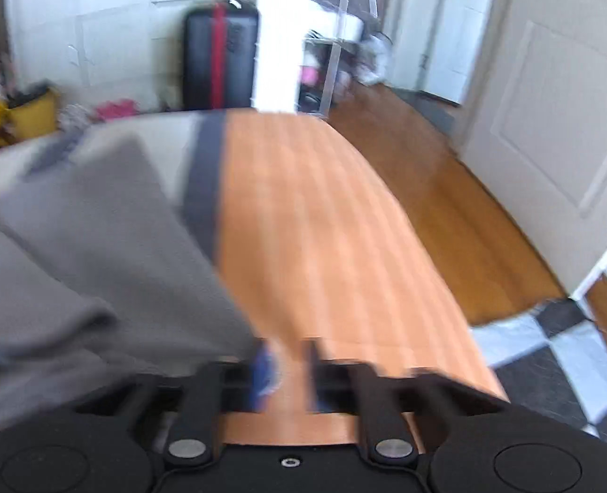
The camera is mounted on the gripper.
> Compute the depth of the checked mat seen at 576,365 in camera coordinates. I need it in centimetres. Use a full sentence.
The camera sees the checked mat seen at 576,365 at a depth of 75.6 cm.
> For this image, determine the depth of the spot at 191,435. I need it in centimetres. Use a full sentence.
The distance between the lens and the spot at 191,435 is 5.7 cm.
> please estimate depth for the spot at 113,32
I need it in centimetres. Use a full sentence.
Seen from the camera, the spot at 113,32 lies at a depth of 116.6 cm.
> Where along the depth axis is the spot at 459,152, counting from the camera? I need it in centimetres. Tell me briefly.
The depth of the spot at 459,152 is 143.6 cm.
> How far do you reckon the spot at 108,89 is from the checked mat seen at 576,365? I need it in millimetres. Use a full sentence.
The estimated distance from the checked mat seen at 576,365 to the spot at 108,89 is 2087 mm.
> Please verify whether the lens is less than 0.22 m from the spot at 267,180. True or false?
false
